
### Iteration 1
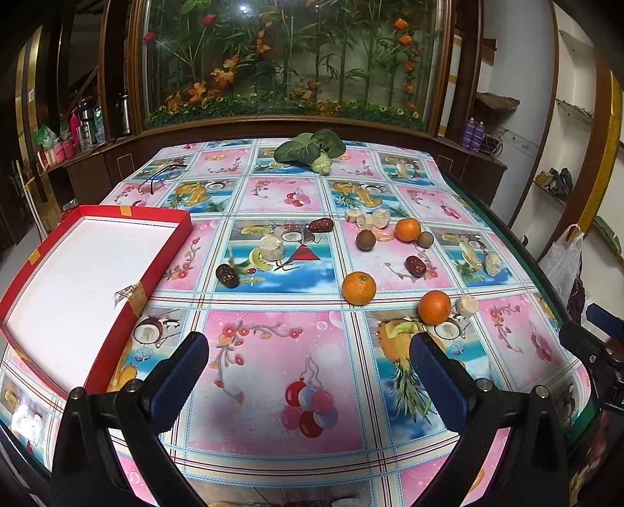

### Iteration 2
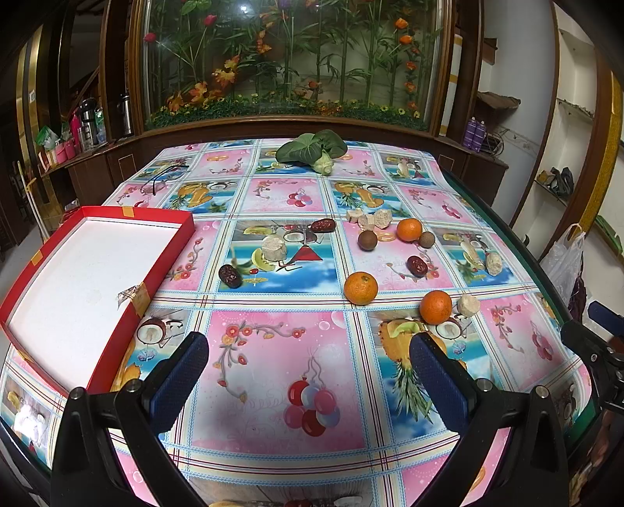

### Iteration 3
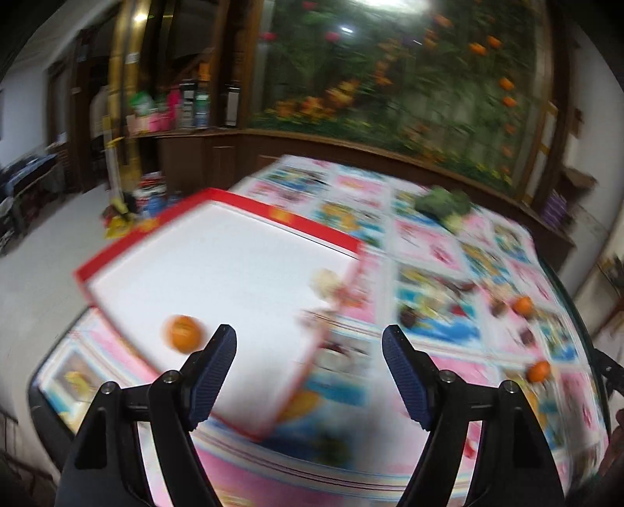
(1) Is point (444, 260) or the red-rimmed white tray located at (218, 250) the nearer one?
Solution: Looks like the red-rimmed white tray located at (218, 250).
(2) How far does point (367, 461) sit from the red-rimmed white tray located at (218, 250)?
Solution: That's roughly 27.5 centimeters.
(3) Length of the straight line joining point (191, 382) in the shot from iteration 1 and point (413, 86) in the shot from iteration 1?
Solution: Straight line: 163.2 centimeters.
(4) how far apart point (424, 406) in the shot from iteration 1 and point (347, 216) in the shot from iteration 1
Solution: Best guess: 25.0 centimeters.
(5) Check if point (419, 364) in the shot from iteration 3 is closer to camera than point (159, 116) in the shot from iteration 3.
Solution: yes
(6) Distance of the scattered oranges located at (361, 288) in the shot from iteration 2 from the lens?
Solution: It's about 21.4 centimeters away.
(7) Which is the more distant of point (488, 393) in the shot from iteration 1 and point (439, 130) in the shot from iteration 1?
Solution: I think point (439, 130) in the shot from iteration 1.
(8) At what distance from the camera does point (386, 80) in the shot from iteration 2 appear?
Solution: It's 105.2 centimeters away.
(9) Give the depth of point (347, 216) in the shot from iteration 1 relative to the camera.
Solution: About 32.1 centimeters from the camera.
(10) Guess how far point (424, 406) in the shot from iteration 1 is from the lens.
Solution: Depth: 15.0 centimeters.
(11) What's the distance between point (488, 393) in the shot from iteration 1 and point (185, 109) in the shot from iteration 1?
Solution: Looks like 152.9 centimeters.
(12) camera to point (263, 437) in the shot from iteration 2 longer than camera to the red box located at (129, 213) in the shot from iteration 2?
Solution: no
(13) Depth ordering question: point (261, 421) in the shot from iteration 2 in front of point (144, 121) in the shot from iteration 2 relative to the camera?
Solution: yes
